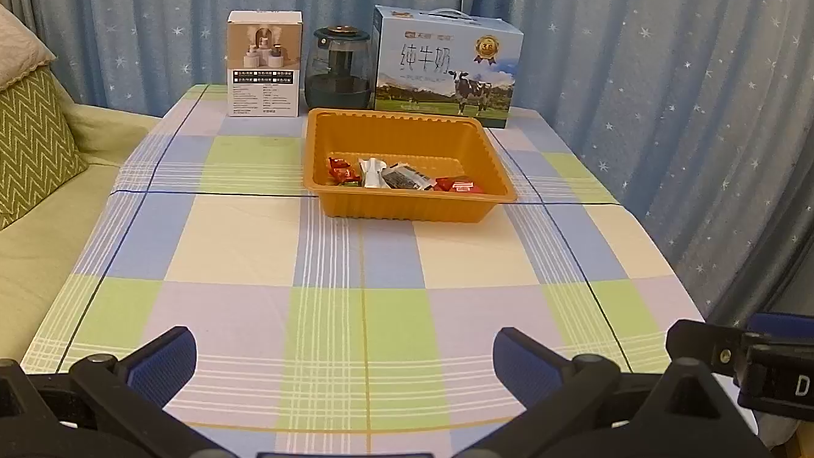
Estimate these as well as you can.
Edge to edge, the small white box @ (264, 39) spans 0.132 m.
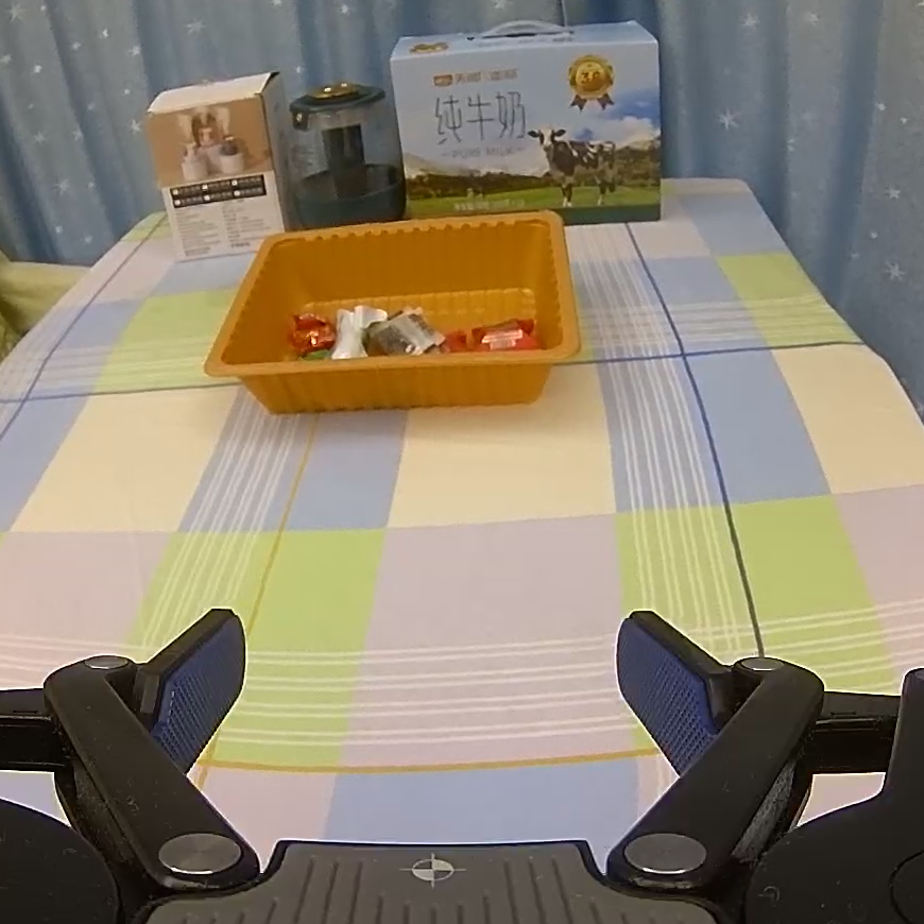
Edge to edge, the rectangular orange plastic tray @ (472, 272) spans 0.275 m.
